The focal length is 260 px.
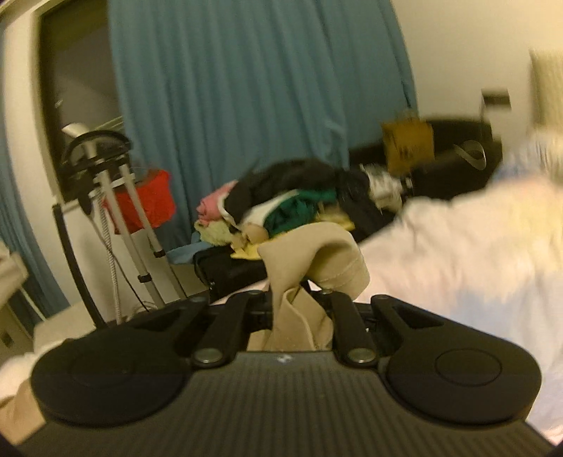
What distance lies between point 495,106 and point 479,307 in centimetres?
134.6

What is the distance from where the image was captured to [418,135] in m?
1.240

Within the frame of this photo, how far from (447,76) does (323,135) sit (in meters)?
0.908

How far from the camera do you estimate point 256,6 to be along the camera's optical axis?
109.6 centimetres

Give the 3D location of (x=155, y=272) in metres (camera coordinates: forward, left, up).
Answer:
(1.310, 0.729, -0.303)

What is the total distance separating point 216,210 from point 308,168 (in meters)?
0.429

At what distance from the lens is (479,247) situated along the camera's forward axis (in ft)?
1.095

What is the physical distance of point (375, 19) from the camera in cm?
129.5

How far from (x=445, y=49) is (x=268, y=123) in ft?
3.942

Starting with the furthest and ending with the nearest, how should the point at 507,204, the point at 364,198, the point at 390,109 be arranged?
the point at 390,109, the point at 364,198, the point at 507,204

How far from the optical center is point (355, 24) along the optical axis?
1.271 metres

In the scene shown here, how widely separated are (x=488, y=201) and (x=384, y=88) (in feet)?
4.356

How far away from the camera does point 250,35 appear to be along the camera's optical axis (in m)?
1.143

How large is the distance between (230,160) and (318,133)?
1.651ft

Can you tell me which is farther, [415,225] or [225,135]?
[225,135]

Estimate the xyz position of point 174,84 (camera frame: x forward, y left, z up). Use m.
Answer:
(1.131, 0.574, 0.687)

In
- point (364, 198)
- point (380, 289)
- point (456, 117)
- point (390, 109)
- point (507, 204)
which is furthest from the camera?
point (390, 109)

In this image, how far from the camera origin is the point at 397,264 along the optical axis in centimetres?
36.1

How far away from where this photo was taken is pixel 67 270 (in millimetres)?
1229

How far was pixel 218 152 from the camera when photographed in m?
1.298

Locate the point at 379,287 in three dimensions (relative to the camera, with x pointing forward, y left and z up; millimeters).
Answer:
(337, -130, -96)

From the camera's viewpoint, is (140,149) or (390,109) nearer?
(140,149)

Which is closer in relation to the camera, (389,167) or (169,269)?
(169,269)
